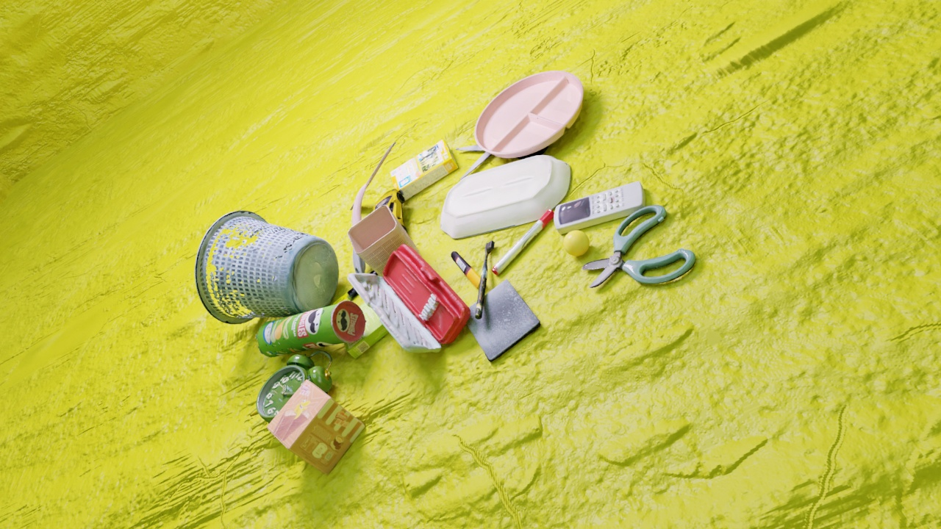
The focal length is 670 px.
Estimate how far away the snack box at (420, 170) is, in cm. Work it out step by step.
Edge pixels: (395, 188), (451, 152)
Physical size across the line of sight ≈ 14.0 cm
Apparent size = sqrt((451 - 395)^2 + (188 - 152)^2) = 67 px
Distance from the camera = focal length * physical size / apparent size = 670 * 14.0 / 67 = 140.0 cm
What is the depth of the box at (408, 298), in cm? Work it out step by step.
Edge pixels: (387, 260), (453, 341)
Physical size across the line of sight ≈ 16.9 cm
Apparent size = sqrt((453 - 387)^2 + (341 - 260)^2) = 104 px
Distance from the camera = focal length * physical size / apparent size = 670 * 16.9 / 104 = 108.9 cm
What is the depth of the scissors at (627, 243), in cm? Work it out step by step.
Edge pixels: (584, 265), (693, 265)
Physical size across the line of sight ≈ 16.3 cm
Apparent size = 693 - 584 = 109 px
Distance from the camera = focal length * physical size / apparent size = 670 * 16.3 / 109 = 100.2 cm
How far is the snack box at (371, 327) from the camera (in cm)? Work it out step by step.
Edge pixels: (352, 299), (383, 338)
Physical size across the line of sight ≈ 8.6 cm
Apparent size = sqrt((383 - 352)^2 + (338 - 299)^2) = 50 px
Distance from the camera = focal length * physical size / apparent size = 670 * 8.6 / 50 = 115.2 cm
